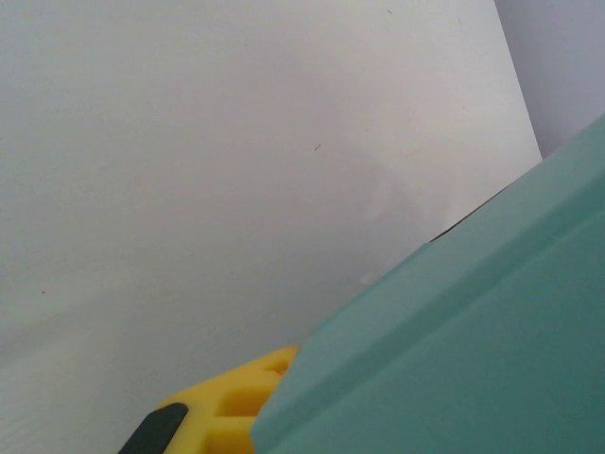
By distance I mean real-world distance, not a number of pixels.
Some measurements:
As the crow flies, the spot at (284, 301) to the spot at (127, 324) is 78mm.
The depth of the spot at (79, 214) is 137mm.
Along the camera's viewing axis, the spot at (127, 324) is 141mm out.
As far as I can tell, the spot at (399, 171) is 287mm from the camera.
